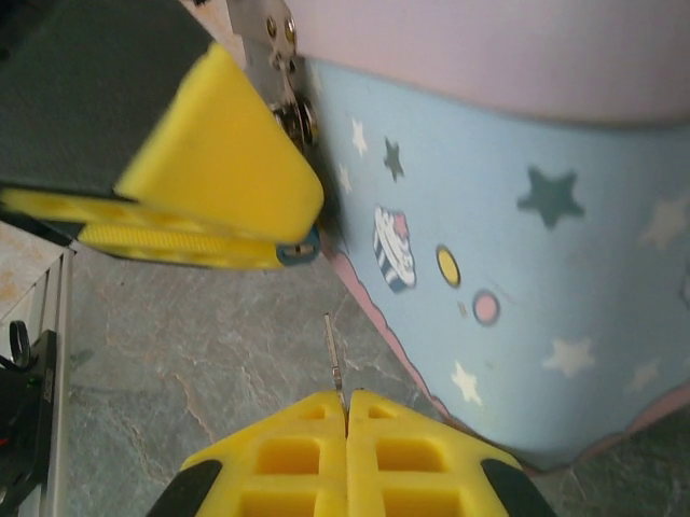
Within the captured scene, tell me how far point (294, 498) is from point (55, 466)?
1.110 ft

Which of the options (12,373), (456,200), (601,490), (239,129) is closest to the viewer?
(456,200)

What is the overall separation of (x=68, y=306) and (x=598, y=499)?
53.3 centimetres

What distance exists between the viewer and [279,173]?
8.9 centimetres

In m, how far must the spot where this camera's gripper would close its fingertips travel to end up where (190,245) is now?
0.06

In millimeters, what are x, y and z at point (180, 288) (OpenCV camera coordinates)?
(-136, 27, 339)

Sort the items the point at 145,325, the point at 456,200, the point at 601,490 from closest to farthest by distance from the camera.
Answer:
the point at 456,200 < the point at 601,490 < the point at 145,325

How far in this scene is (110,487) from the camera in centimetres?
25.1

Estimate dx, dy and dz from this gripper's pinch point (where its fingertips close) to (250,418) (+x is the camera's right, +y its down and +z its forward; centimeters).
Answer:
(-5.1, 4.8, 12.1)

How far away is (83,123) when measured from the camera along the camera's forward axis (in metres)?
0.07

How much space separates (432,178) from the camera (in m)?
0.06

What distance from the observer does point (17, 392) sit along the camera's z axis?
35.8 centimetres

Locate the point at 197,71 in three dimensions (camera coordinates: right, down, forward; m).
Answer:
(-0.028, -0.034, 0.077)

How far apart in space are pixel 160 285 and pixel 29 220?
262 mm

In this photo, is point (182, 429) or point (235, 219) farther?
point (182, 429)

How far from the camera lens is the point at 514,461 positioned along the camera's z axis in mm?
64

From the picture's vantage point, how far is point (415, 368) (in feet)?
0.28

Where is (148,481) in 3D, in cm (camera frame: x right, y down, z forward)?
(-11.2, 12.7, 23.3)

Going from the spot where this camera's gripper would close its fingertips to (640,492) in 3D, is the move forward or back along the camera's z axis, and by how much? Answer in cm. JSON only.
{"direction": "forward", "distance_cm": 2.0}

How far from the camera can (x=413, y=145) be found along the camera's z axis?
0.07 metres

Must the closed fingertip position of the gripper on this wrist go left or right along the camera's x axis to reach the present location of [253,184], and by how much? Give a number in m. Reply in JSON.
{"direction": "left", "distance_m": 0.020}

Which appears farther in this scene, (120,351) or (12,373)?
(12,373)

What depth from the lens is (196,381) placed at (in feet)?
0.84

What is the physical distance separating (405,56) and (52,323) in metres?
0.56

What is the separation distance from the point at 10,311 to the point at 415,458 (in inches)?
29.32

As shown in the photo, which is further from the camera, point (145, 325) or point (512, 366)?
point (145, 325)

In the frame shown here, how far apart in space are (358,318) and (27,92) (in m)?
0.16
